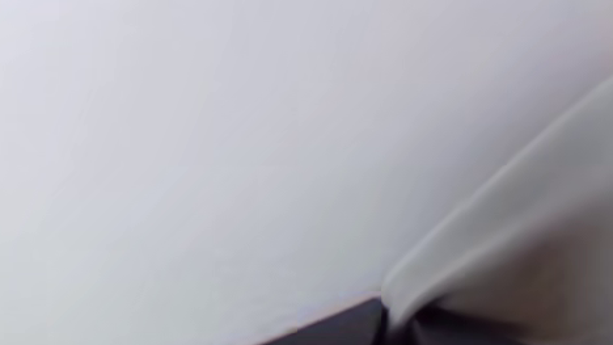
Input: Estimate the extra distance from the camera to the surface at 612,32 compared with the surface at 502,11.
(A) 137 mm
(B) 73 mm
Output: B
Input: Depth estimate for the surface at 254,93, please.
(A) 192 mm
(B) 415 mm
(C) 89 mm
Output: B
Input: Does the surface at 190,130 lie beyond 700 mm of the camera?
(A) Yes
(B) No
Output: B
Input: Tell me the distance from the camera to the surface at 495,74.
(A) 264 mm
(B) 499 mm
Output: B
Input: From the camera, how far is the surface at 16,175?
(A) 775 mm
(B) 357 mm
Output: B
